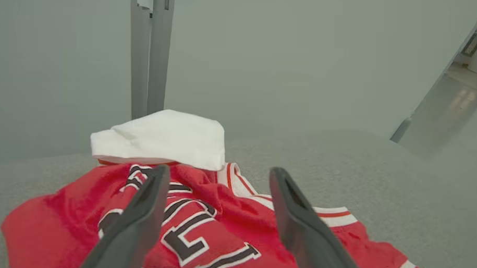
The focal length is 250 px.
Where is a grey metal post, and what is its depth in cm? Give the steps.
Location: (151, 49)
Endpoints: (130, 50), (169, 50)
Apparent size = 169 - 130 = 39 px
True size ≈ 7.6 cm
Depth = focal length * true size / apparent size = 250 * 7.6 / 39 = 48.7 cm
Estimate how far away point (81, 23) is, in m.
0.421
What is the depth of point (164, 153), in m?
0.215
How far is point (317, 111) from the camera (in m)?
0.784
